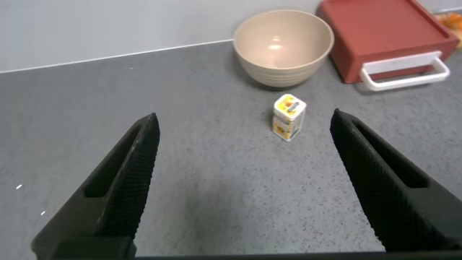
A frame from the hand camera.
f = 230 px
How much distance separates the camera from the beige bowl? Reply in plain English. The estimated depth of the beige bowl from the camera is 22 inches.
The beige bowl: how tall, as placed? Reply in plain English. In this pose, the height of the beige bowl is 4 inches.
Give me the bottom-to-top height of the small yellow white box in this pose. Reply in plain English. In this pose, the height of the small yellow white box is 3 inches.
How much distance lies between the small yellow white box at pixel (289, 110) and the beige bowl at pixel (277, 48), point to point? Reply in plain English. Straight-line distance, the small yellow white box at pixel (289, 110) to the beige bowl at pixel (277, 48): 9 inches.
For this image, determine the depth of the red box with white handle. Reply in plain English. The z-distance from the camera to the red box with white handle is 18 inches.
